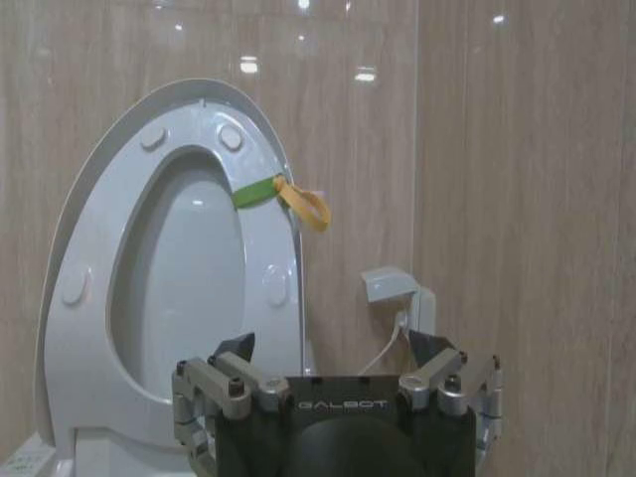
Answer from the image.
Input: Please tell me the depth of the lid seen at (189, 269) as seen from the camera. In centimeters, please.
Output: Approximately 53.8 centimeters
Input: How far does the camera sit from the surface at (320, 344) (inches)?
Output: Approximately 31.4 inches
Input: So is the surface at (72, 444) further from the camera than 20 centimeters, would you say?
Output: Yes
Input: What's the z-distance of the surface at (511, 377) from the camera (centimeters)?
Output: Approximately 46.7 centimeters
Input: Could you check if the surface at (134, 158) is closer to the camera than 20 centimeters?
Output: No
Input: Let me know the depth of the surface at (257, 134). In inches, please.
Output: Approximately 21.7 inches
